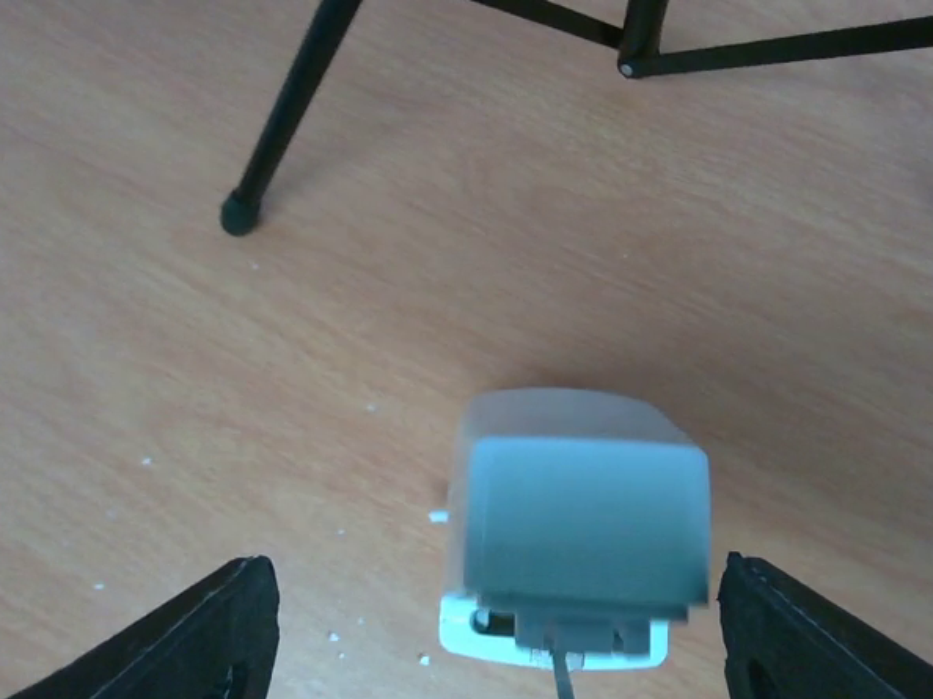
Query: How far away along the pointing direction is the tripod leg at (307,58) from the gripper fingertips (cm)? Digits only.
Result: 19.6
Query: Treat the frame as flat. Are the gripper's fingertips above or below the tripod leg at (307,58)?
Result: below
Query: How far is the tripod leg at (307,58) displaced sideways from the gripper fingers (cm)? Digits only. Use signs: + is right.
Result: -7.5
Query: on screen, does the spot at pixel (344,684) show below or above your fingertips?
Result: below
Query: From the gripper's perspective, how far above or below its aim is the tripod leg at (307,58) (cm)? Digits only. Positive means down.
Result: -7.8
